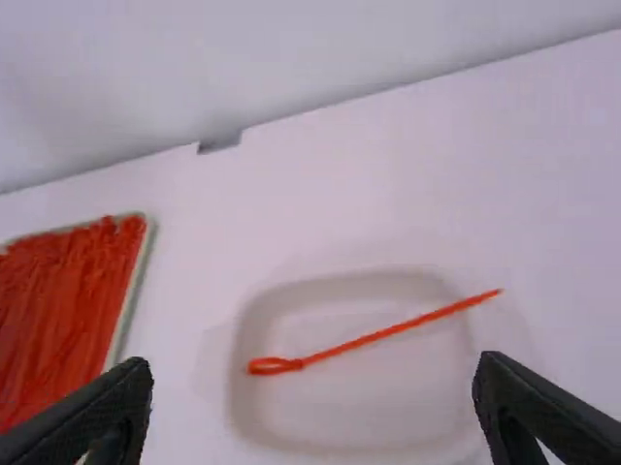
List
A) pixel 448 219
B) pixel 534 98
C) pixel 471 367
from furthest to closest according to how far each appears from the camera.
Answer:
pixel 534 98, pixel 448 219, pixel 471 367

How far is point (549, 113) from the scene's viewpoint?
15.11 inches

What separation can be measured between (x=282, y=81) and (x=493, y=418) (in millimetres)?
478

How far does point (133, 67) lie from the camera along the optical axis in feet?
1.558

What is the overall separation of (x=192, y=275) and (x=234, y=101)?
9.83 inches

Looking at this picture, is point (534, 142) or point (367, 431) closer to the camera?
point (367, 431)

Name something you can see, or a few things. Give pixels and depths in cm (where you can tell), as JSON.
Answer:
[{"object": "fastened red cable tie", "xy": [369, 337]}, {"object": "white bowl", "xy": [253, 412], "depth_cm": 29.6}]

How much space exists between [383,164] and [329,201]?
0.237 ft

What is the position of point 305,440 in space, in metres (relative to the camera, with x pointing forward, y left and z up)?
(0.283, 0.005, -0.152)

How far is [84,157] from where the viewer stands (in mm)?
594

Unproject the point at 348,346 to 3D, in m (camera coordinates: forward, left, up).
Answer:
(0.311, -0.030, -0.090)

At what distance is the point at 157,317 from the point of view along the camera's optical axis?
1.285 ft

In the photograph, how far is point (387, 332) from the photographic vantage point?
30.6cm

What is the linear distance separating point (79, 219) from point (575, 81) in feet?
2.072

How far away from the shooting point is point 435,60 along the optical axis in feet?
1.525

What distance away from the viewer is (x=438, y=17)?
425 mm

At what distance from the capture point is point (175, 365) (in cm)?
35.4

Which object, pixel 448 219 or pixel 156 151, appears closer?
pixel 448 219
